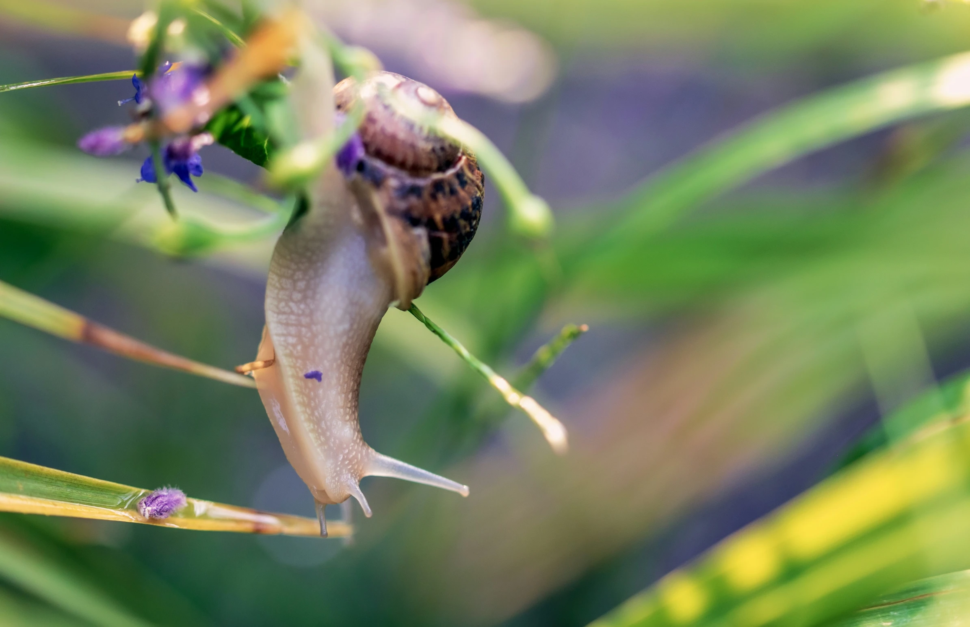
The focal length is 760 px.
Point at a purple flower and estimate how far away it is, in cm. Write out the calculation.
Position in the image: (159, 102)
Edges: (138, 180), (191, 65)
Apparent size = √((191 − 138)² + (180 − 65)²) = 127 px
True size ≈ 1.7 cm
Depth = focal length × true size / apparent size = 760 × 1.7 / 127 = 10.2 cm
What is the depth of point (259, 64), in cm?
8.8
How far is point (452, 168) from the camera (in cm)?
12.0
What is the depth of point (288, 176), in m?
0.081
